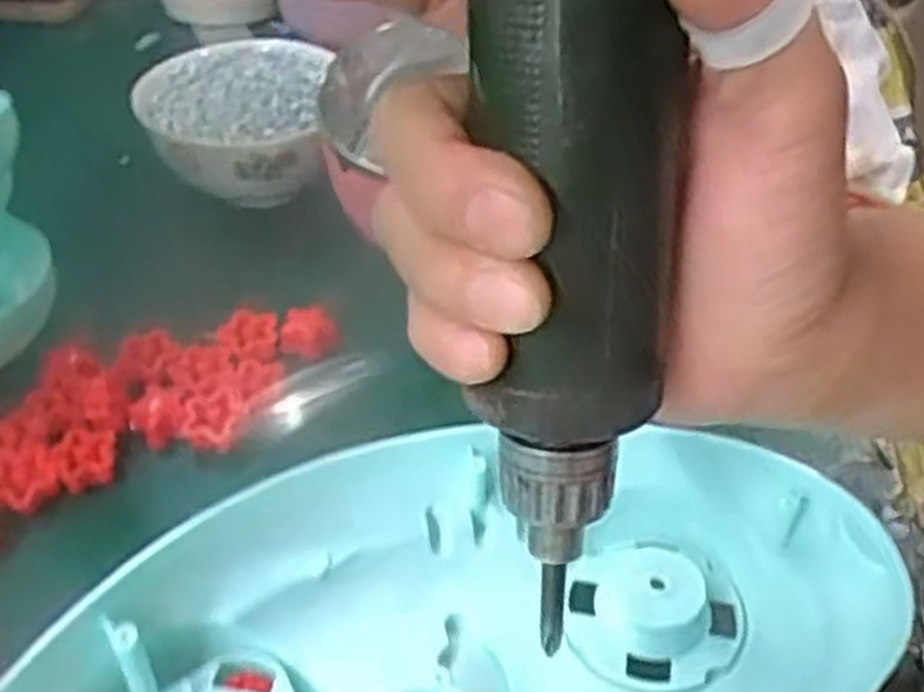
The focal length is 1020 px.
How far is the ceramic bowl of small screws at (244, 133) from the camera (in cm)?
52.0
